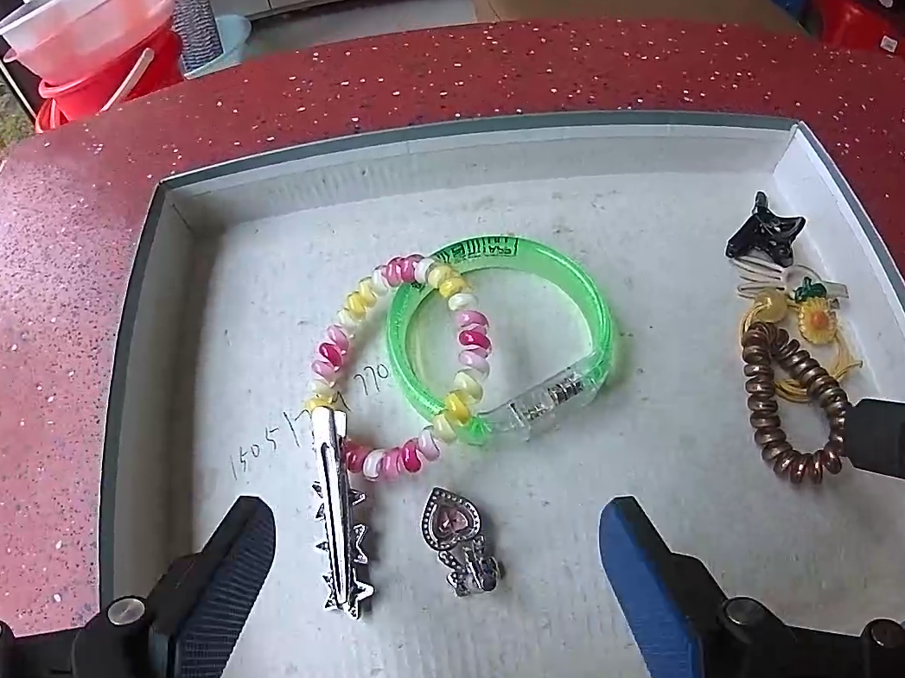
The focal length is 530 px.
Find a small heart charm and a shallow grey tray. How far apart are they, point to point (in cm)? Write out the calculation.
Small heart charm: pixel (462, 547), depth ≈ 14.8 cm
Shallow grey tray: pixel (133, 326), depth ≈ 16.3 cm
Offset in the image plane ≈ 13.0 cm
Depth offset = 16.3 - 14.8 = 1.5 cm
Total distance = √(offset in the image plane² + depth offset²) = √(13.0² + 1.5²) = 13.1 cm
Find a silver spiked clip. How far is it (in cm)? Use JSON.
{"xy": [340, 516], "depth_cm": 14.9}
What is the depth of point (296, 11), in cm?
126.8
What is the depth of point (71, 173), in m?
0.26
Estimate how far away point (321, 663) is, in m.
0.14
